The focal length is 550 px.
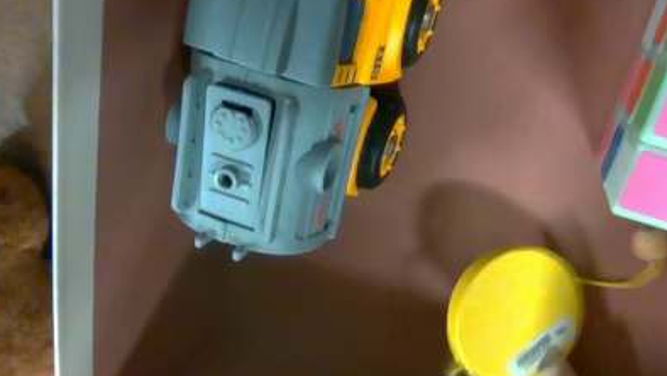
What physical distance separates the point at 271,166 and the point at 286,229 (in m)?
0.019

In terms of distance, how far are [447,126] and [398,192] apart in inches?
1.25

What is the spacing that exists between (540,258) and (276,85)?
107mm

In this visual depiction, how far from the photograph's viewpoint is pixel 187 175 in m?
0.155

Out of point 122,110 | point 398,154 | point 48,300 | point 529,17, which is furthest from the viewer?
point 48,300

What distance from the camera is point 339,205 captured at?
167 mm

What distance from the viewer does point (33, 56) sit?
0.254 metres

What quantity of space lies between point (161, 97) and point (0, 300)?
0.442 feet

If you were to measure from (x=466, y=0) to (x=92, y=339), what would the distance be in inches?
6.37

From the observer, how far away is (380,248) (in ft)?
0.717

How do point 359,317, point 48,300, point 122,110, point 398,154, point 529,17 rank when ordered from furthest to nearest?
point 48,300, point 359,317, point 398,154, point 529,17, point 122,110

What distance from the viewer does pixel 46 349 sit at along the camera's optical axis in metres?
0.250

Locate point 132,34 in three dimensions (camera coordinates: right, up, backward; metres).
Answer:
(-0.052, 0.040, -0.150)

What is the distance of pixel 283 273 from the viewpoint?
23.7 cm

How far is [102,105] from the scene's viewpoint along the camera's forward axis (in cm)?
14.9

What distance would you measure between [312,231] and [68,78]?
0.072 meters

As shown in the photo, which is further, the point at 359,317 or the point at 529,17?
the point at 359,317

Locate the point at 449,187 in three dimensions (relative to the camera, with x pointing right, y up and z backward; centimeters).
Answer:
(4.4, 0.0, -20.2)

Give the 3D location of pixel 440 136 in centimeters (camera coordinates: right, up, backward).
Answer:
(3.9, 1.9, -19.8)

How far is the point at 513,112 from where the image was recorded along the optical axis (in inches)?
7.35

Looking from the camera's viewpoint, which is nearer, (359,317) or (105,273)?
(105,273)

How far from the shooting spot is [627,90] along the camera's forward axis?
0.161 meters

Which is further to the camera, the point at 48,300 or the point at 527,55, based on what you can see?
the point at 48,300
